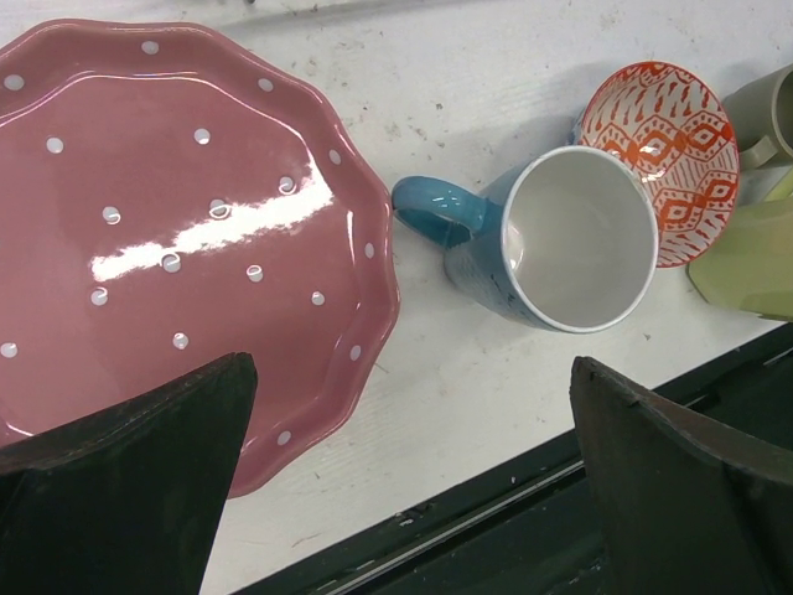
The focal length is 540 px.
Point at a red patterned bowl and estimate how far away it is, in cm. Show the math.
Pixel: (653, 120)
Endpoints: (617, 73), (721, 233)
Size in pixels = √((721 - 617)² + (233 - 73)²) = 191 px
Actual size ≈ 11.5 cm
Distance = focal length · actual size / size in pixels = 540 · 11.5 / 191 = 32.5 cm
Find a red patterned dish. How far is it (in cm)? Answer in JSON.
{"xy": [153, 213], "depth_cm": 22.4}
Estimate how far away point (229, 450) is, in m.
0.131
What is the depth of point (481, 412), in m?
0.337
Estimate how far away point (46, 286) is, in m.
0.213
